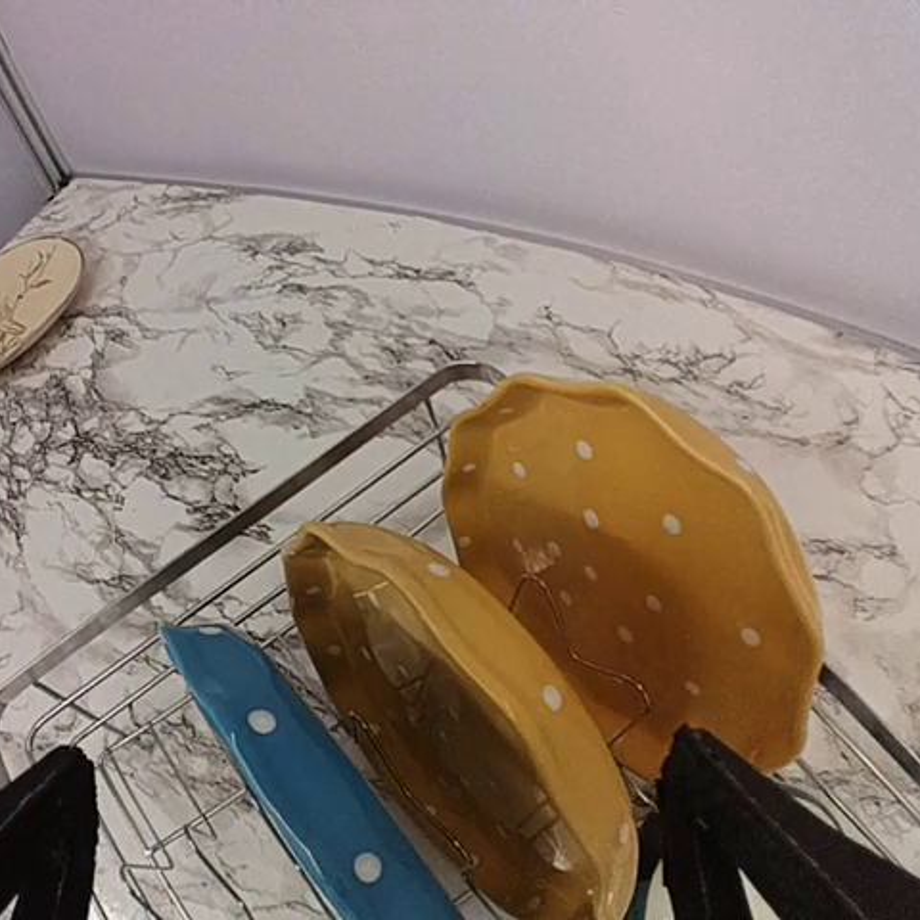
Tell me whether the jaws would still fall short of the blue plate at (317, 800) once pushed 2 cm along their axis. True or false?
True.
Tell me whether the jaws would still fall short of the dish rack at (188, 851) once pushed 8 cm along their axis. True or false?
True.
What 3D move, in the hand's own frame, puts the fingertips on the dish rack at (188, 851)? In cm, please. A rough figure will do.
The hand-frame displacement from the fingertips to the dish rack at (188, 851) is 10 cm to the left, 25 cm down and 12 cm forward.
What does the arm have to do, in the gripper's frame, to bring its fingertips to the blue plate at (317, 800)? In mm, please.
It's 13 mm to the left, 53 mm down and 34 mm forward.
